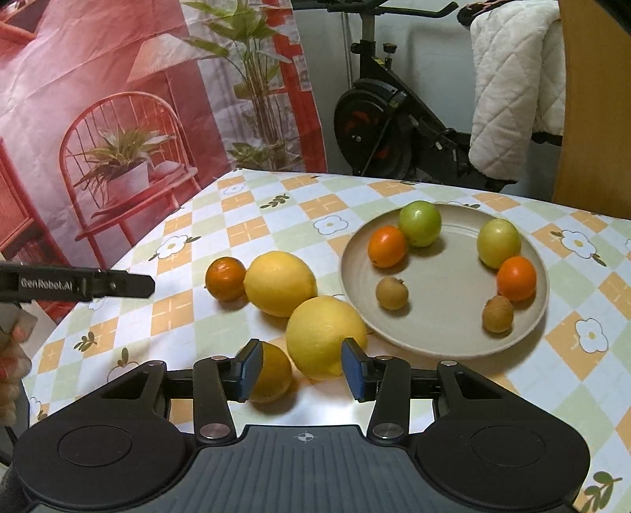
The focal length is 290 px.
1. The point at (x=431, y=130) and the plate at (x=441, y=339): which is further from the camera?
The point at (x=431, y=130).
2. The point at (x=538, y=334) and the point at (x=150, y=272): which is further from the camera?
The point at (x=150, y=272).
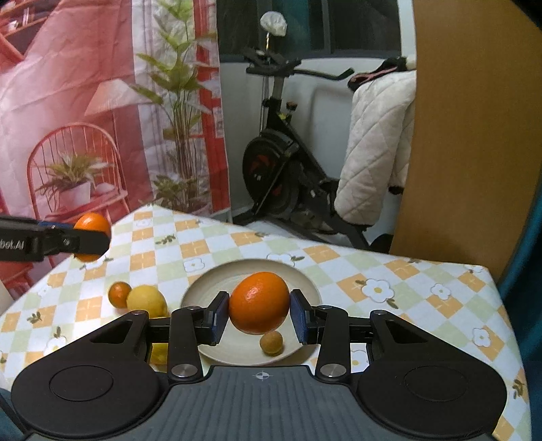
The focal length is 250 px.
3. The lemon at (x=146, y=301) and the point at (x=379, y=237): which is further from the camera?
The point at (x=379, y=237).
4. The point at (x=247, y=318) and the point at (x=194, y=197): which is further from the camera?
The point at (x=194, y=197).
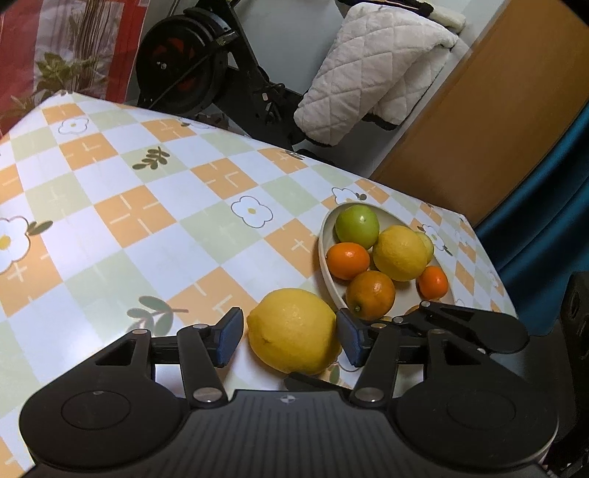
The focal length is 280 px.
5. The bowl at (x=326, y=254) and the bench at (x=147, y=235): which is further from the camera?
The bowl.
6. The quilted white garment at (x=372, y=63) and the wooden panel at (x=479, y=110): which is further from the camera?
The quilted white garment.
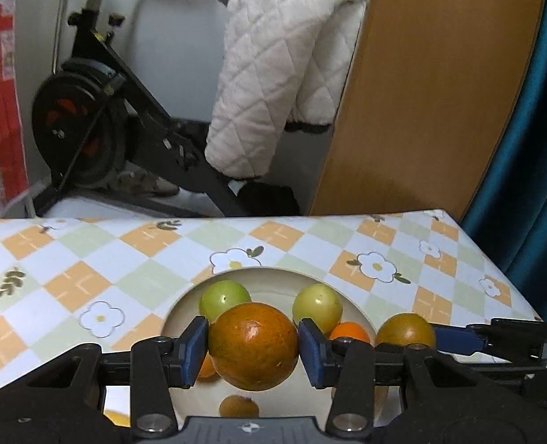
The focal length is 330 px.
7. The exercise bike at (x=103, y=114) and the quilted white cover at (x=276, y=69): which is further from the camera?
The exercise bike.
8. The brown-orange fruit at (x=254, y=347) and the cream plate at (x=271, y=276): which is further from the camera?
The cream plate.
